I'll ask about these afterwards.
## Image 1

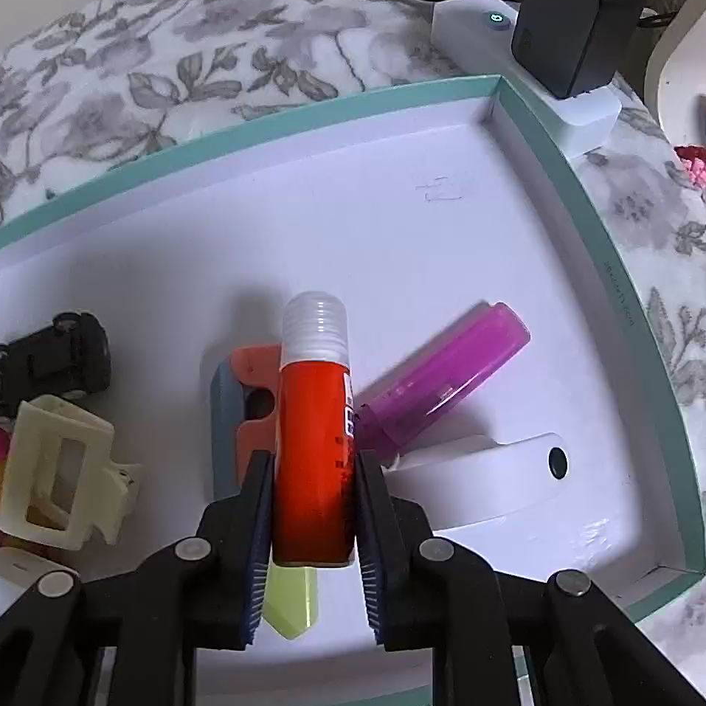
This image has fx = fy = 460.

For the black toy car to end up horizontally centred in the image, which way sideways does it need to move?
right
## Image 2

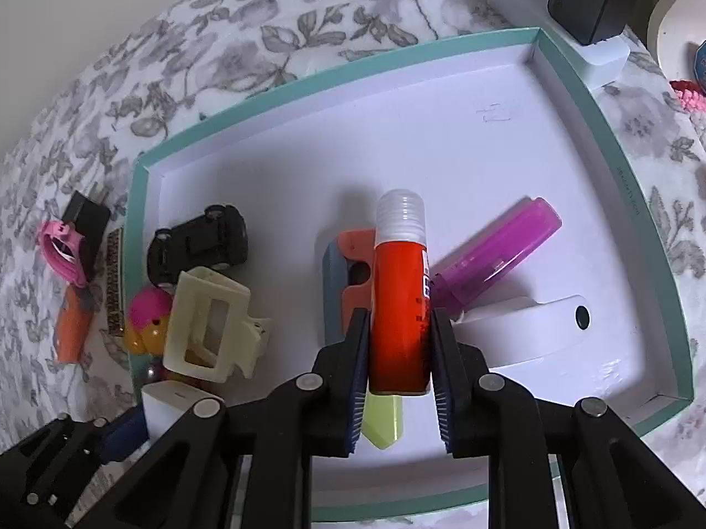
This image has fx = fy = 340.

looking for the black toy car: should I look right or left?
left
